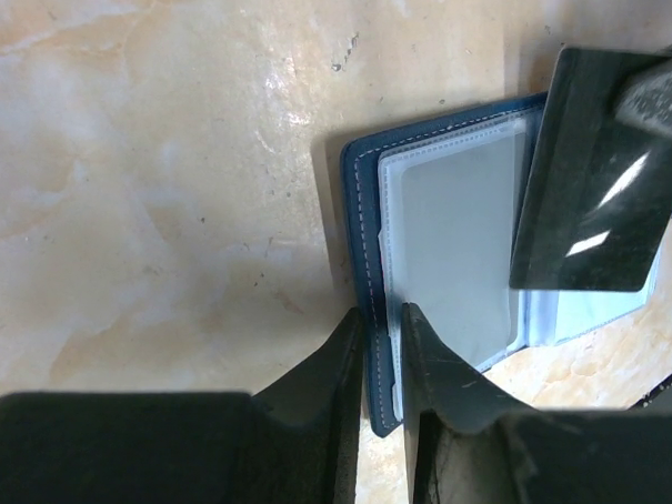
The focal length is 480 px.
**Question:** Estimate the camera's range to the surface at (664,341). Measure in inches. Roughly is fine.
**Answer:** 11 inches

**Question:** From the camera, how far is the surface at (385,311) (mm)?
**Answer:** 150 millimetres

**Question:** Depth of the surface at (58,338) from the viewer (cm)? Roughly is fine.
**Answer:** 12 centimetres

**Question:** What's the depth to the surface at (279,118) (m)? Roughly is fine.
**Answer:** 0.12 metres

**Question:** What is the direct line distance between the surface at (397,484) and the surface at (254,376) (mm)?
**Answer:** 88 millimetres

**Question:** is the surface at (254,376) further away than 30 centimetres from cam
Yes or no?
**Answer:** No

